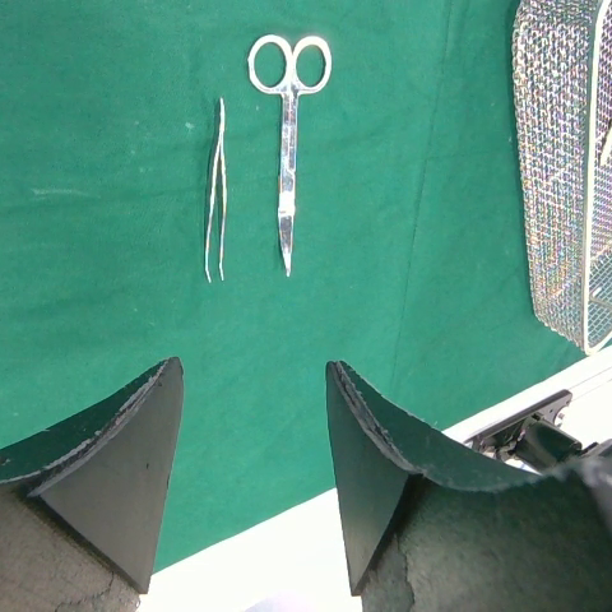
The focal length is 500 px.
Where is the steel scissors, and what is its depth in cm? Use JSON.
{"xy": [291, 88], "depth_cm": 27.5}
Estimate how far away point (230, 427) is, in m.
0.359
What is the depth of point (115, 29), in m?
0.219
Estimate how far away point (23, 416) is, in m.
0.270
